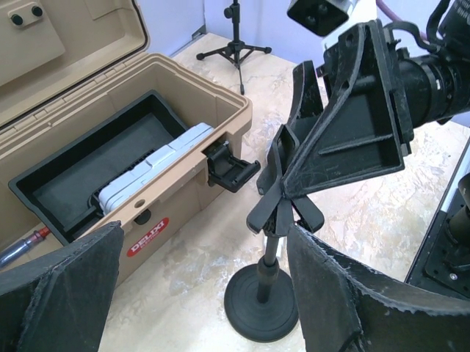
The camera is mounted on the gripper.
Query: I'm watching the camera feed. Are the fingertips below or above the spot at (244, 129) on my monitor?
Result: below
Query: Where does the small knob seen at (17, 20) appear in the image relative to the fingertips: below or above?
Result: above
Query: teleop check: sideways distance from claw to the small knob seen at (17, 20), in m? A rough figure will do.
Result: left by 0.26 m
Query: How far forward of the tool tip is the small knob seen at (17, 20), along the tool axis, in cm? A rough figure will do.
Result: 35 cm
